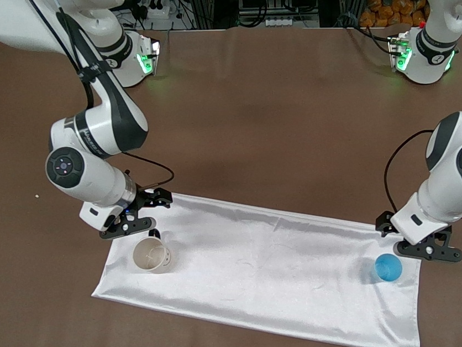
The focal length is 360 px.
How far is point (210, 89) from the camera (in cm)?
126.0
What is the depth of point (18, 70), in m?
1.305
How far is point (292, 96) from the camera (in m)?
1.237
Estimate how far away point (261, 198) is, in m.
1.123
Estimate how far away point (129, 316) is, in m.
1.014
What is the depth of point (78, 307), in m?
1.025
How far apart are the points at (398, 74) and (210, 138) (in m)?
0.688
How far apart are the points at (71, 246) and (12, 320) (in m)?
0.244
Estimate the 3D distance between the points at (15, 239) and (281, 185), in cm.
82.0
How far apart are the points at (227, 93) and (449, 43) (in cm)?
71.3
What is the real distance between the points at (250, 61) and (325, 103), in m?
0.310
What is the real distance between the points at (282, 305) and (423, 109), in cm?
78.9
